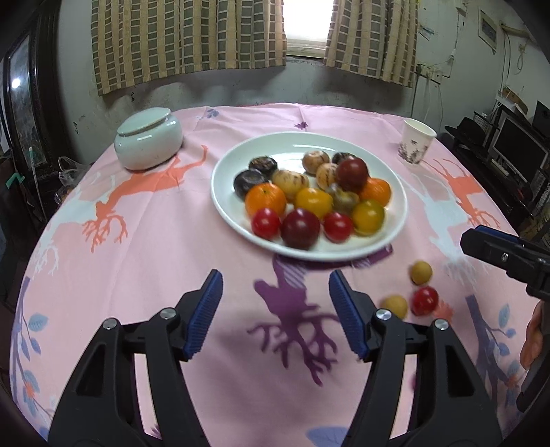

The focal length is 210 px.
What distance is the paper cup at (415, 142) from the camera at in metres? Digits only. 0.308
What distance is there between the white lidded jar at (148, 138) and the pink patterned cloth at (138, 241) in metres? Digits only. 0.181
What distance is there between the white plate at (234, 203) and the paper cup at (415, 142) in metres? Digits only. 0.336
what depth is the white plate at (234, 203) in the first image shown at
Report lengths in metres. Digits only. 0.251
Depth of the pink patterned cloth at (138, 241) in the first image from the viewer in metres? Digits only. 0.214
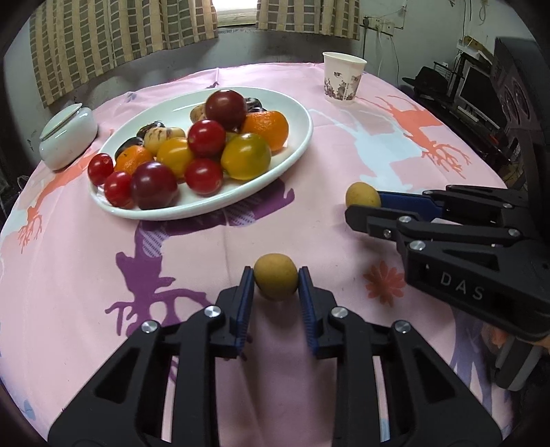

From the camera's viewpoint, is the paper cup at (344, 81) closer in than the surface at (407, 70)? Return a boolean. True
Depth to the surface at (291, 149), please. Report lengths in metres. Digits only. 0.193
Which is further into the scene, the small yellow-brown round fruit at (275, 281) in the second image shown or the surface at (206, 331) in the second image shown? small yellow-brown round fruit at (275, 281) in the second image shown
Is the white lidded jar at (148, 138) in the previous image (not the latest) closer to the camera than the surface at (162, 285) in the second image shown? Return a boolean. False
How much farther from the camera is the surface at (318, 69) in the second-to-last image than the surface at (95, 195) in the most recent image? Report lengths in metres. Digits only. 0.651
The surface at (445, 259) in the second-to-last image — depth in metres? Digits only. 0.205
